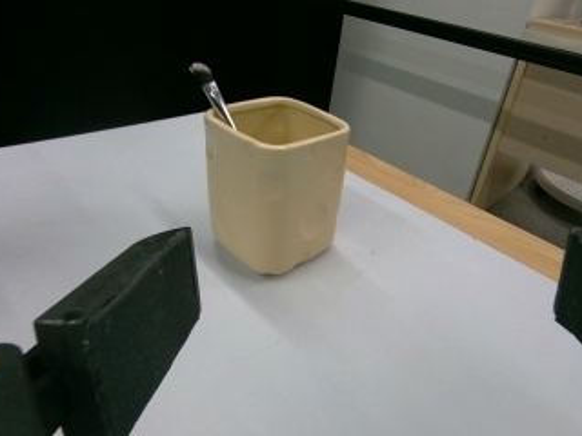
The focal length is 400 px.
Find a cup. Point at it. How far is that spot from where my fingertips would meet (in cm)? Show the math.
Where the fingertips would meet: at (374, 240), depth ≈ 11.2 cm
Cup: at (275, 158), depth ≈ 23.7 cm
Forward = object depth - fingertip depth = 23.7 - 11.2 = 12.5 cm
Right of the fingertips ≈ -4.9 cm
Down from the fingertips ≈ -4.2 cm
Distance = sqrt(forward^2 + right^2 + down^2) = sqrt(12.5^2 + (-4.9)^2 + (-4.2)^2) = 14.1 cm
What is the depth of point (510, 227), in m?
0.439
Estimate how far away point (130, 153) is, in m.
0.431
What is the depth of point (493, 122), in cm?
135.8
